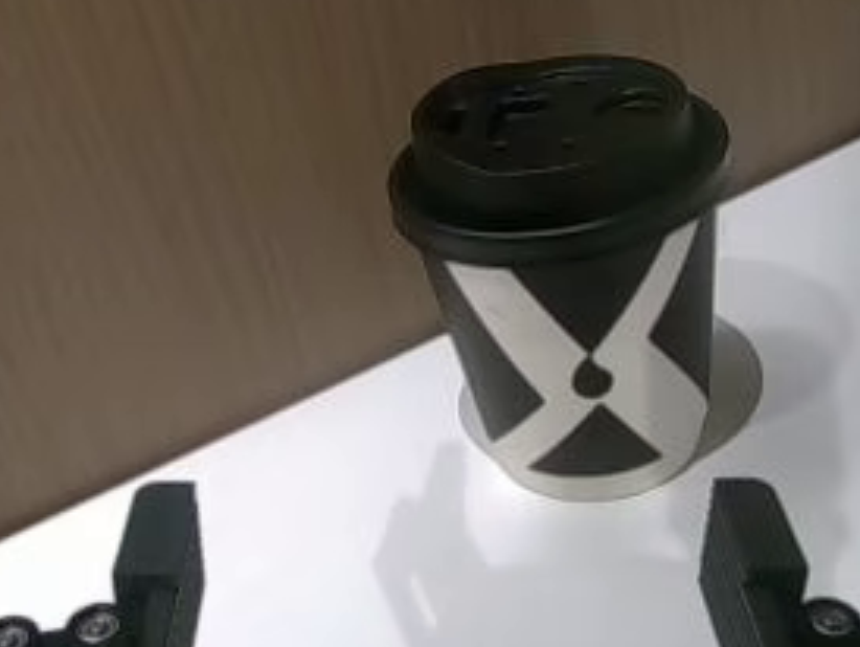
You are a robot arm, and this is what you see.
the cup at (553, 183) measured length: 12.0 cm
the cup at (553, 183) real width: 7.1 cm
